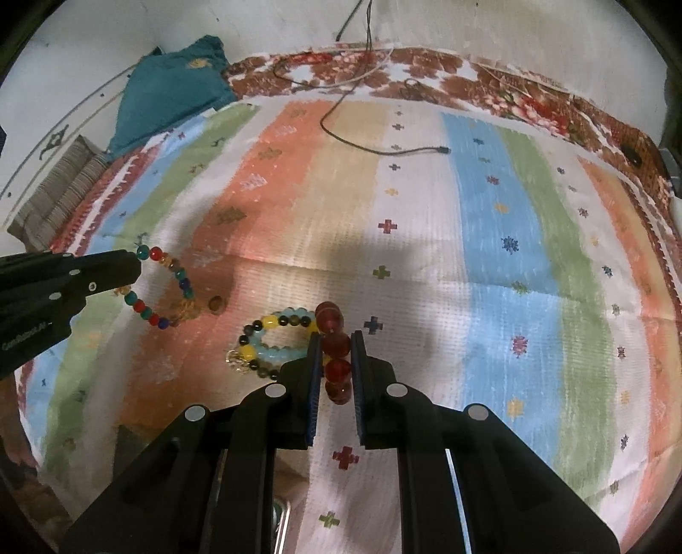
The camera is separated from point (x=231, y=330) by 8.9 inches.
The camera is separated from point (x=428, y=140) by 14.2 inches.
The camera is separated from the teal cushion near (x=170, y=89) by 19.1 inches.
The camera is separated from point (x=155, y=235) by 11.7 inches.
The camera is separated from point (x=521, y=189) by 11.7 inches.
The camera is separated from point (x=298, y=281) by 9.8 inches.
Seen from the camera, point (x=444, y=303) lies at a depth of 8.8 inches.
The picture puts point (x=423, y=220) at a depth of 10.8 inches.
